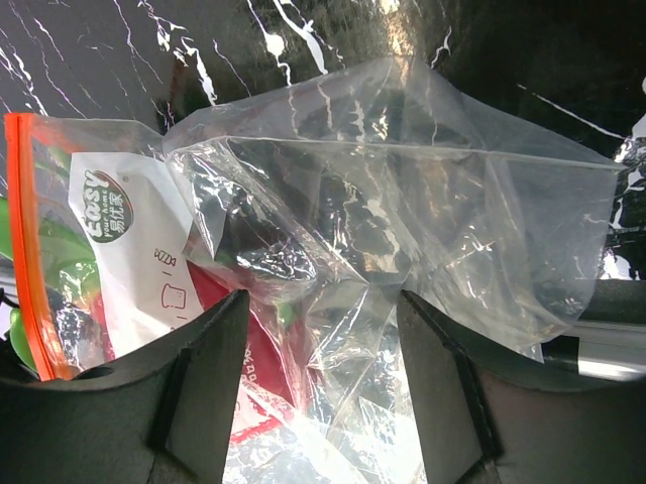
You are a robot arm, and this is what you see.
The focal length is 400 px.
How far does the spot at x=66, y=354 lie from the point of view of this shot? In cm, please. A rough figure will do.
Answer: 16
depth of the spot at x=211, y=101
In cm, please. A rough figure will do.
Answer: 16
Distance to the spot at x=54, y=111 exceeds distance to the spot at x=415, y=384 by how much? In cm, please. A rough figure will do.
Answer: 11
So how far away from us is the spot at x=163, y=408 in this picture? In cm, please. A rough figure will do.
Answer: 7
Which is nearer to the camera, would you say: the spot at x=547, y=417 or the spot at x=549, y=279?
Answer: spot at x=547, y=417
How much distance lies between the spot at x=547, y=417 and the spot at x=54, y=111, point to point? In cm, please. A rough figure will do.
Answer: 28
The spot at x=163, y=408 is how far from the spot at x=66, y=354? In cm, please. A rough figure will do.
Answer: 12
